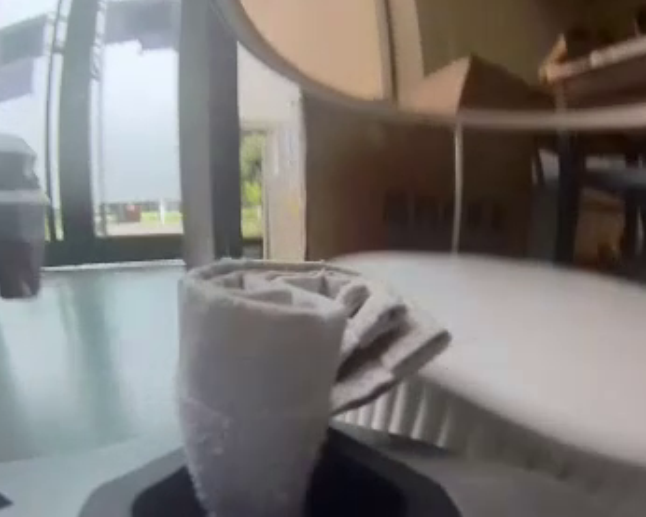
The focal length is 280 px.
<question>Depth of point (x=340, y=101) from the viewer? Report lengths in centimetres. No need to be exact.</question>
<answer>It's roughly 42 centimetres from the lens.</answer>
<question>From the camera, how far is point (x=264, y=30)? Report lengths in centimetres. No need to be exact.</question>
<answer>Its depth is about 136 centimetres.</answer>
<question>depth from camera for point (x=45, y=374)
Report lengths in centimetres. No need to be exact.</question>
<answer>It's roughly 29 centimetres from the lens.</answer>
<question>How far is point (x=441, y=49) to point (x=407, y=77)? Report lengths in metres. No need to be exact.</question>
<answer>Close to 0.26 metres.</answer>
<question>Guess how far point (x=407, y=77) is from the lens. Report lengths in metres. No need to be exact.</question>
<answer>That's 1.49 metres.</answer>
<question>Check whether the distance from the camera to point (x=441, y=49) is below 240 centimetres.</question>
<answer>Yes</answer>
